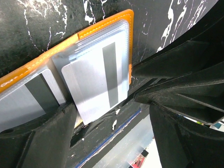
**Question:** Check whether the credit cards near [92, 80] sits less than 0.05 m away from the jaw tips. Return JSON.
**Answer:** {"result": true}

